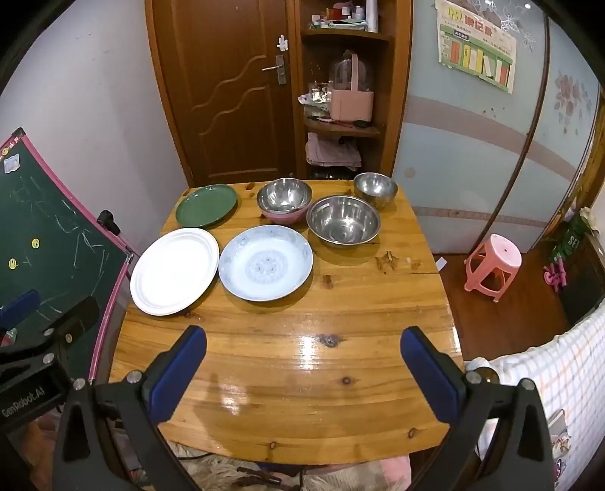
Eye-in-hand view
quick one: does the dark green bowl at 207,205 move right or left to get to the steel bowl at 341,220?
right
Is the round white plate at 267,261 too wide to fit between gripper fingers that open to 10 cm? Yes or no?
Yes
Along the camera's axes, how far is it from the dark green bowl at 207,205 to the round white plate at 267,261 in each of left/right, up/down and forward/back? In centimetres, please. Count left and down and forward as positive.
(-19.2, +15.2, -12.7)
